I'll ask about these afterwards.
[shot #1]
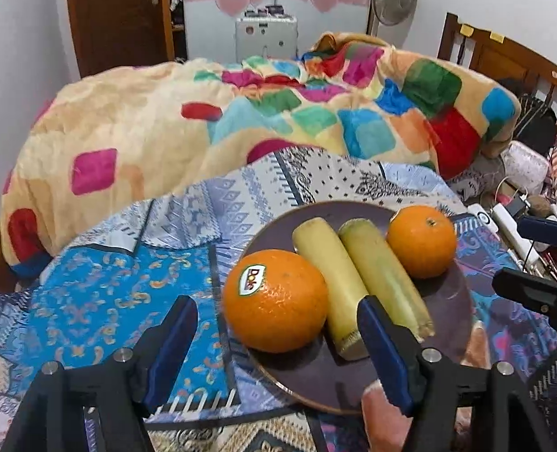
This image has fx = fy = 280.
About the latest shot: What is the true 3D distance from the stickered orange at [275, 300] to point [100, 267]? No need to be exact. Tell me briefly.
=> 10 in
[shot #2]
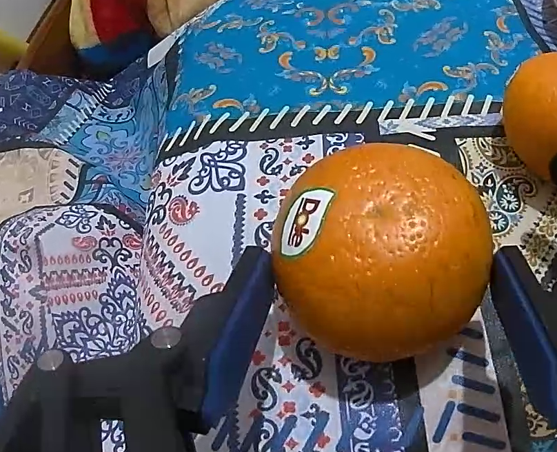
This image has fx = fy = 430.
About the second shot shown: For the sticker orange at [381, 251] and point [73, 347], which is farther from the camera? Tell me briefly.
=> Point [73, 347].
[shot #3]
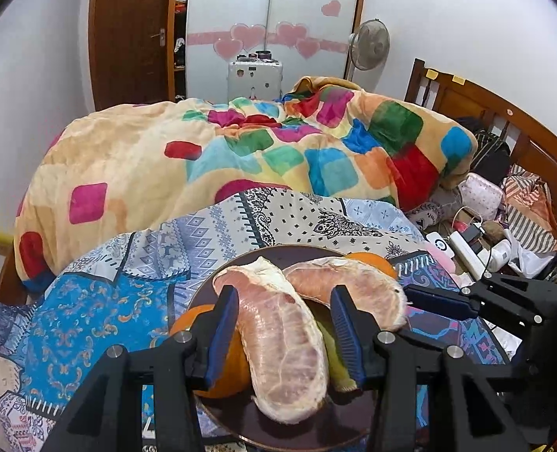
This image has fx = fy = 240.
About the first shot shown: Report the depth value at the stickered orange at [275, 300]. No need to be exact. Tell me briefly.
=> Looks like 6 in.
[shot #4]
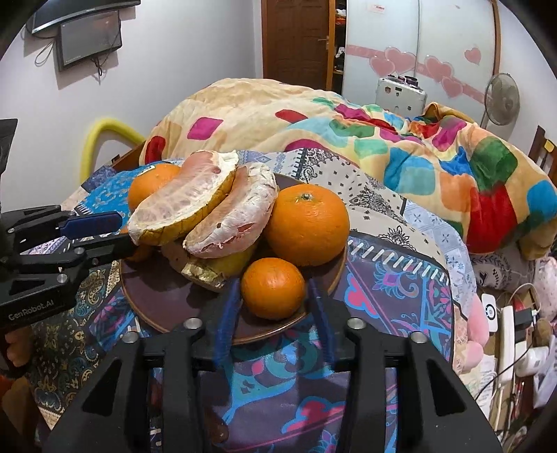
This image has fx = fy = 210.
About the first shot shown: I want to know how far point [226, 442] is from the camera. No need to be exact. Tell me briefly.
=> It's 5 in away.
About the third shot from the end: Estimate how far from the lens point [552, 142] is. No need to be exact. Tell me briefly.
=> The depth is 5 in.
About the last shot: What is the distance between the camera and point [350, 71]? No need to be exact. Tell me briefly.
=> Its depth is about 54 in.
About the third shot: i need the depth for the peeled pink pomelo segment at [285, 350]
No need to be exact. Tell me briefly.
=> Roughly 5 in from the viewpoint.
